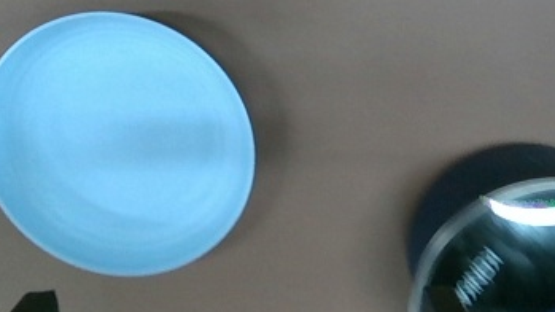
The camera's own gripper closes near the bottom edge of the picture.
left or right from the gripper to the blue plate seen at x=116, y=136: left
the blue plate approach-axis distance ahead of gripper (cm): 28
